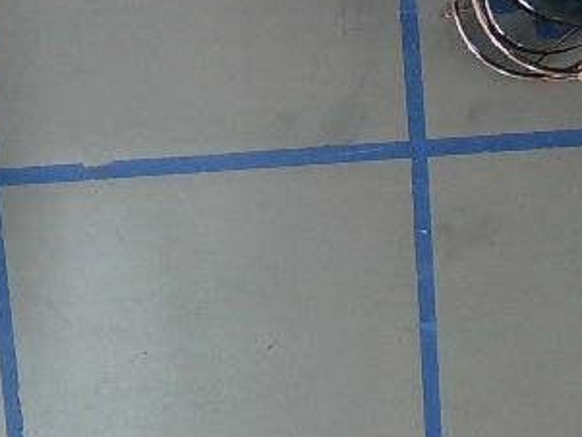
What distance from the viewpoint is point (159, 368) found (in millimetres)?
528

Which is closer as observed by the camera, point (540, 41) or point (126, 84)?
point (540, 41)

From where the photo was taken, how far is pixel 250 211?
0.513 m

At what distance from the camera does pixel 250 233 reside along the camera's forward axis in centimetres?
51.4

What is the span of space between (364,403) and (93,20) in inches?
10.50

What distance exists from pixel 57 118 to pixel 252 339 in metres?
0.167

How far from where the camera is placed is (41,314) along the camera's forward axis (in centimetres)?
52.8

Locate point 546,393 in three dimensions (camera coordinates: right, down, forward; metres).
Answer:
(0.150, 0.103, 0.517)

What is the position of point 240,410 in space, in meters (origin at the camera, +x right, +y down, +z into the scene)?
(-0.029, 0.112, 0.528)

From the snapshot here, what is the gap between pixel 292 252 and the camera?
0.514m

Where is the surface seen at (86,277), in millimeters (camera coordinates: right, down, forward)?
(-117, 34, 523)

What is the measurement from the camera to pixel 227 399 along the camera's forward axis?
0.528 m

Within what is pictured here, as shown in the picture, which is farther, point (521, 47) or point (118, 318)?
point (118, 318)

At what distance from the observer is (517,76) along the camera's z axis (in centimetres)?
49.1

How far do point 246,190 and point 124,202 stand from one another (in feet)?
0.228

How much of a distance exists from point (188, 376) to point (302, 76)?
0.185 m

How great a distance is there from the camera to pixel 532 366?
51.5cm

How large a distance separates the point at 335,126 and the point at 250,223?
0.241 feet

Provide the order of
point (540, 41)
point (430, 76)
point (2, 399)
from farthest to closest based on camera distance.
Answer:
point (2, 399) → point (430, 76) → point (540, 41)

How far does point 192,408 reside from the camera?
1.739 ft

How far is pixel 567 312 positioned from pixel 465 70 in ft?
0.499

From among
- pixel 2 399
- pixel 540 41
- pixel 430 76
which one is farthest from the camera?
pixel 2 399
